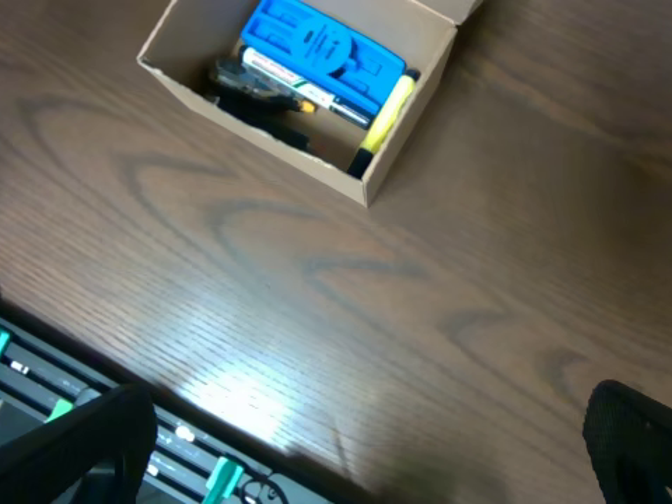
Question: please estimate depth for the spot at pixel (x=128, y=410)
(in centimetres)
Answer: About 8.9 cm.

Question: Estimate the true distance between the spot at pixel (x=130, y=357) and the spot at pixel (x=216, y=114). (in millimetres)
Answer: 230 mm

